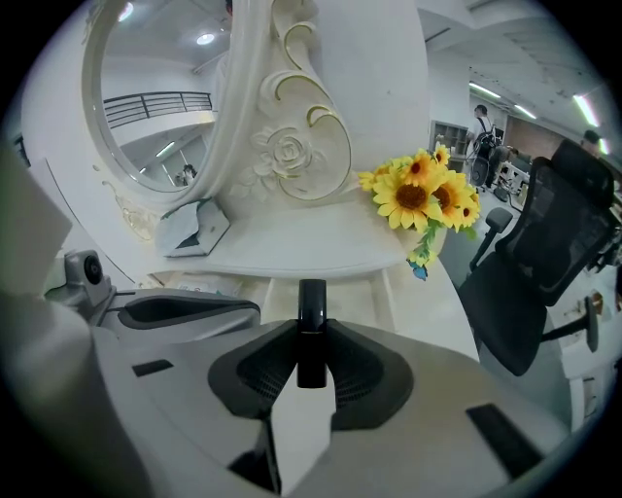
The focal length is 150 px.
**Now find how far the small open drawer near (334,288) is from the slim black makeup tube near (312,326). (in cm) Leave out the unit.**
11.7

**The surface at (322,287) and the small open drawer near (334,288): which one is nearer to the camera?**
surface at (322,287)

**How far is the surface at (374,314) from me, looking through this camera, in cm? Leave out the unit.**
17.5

